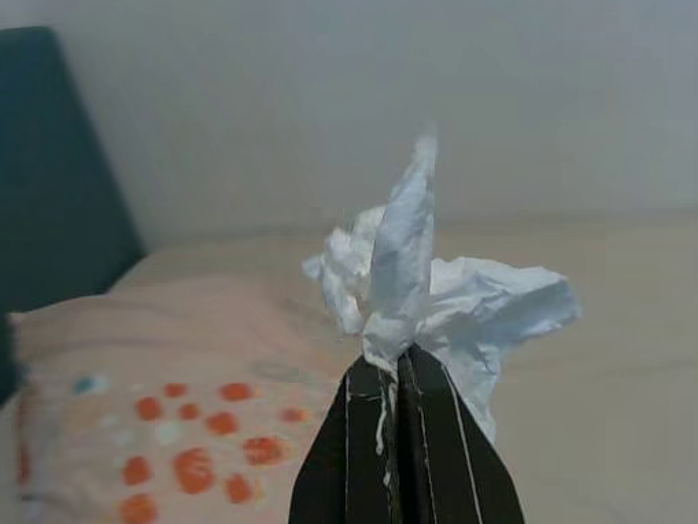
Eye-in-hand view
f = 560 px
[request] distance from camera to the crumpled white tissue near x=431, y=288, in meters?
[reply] 0.119 m.
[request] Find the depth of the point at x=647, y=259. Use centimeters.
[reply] 86.3 cm.
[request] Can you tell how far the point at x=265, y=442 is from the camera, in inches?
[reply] 20.2 in.
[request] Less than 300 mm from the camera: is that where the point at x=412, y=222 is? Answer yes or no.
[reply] Yes.
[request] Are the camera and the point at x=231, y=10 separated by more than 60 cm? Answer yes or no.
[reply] Yes.
